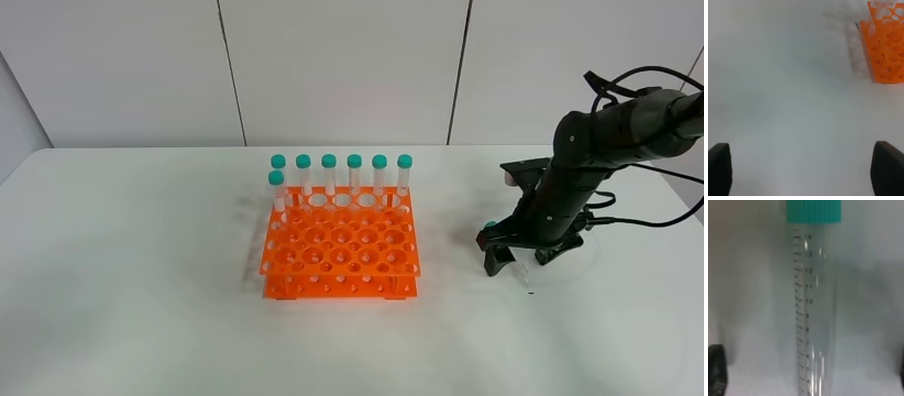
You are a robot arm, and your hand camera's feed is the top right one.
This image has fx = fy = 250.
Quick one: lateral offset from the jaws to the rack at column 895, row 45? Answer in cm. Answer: Probably 16.9 cm to the right.
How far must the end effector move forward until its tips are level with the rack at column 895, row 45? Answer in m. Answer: Around 0.325 m to go.
